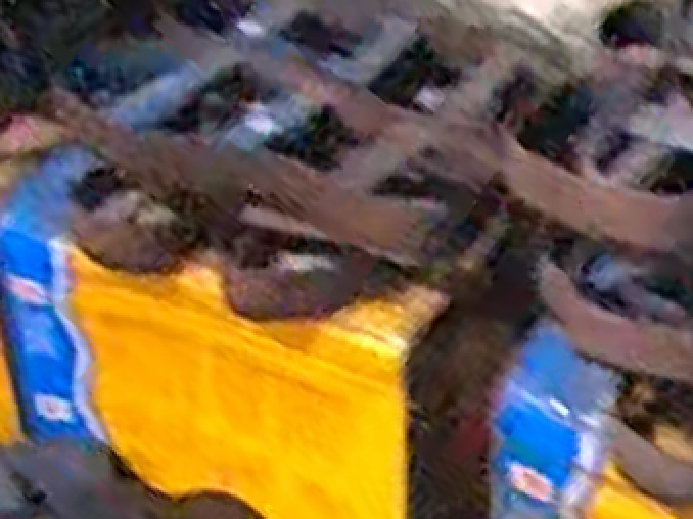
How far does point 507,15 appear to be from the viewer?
2.891ft

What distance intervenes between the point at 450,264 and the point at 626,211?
0.469 feet

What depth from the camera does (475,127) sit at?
81.8cm

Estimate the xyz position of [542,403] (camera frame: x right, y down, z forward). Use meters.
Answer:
(0.091, 0.066, 0.720)

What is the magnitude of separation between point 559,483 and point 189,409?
24.6 centimetres

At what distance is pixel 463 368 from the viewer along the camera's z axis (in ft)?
2.525

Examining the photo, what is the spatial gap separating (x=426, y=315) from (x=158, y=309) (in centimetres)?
16.4

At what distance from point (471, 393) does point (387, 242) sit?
0.280ft

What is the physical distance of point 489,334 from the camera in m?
0.754

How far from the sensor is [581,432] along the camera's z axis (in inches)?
27.93

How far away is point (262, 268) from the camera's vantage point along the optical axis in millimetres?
789

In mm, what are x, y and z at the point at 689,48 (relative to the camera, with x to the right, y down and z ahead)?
(158, -97, 707)

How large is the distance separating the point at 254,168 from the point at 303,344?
0.310 feet

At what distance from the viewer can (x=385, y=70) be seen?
2.882 ft

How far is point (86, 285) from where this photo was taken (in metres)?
0.857

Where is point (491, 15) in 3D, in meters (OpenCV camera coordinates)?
(0.085, -0.143, 0.903)

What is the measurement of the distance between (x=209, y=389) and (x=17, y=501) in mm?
123

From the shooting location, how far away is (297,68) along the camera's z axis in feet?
2.882
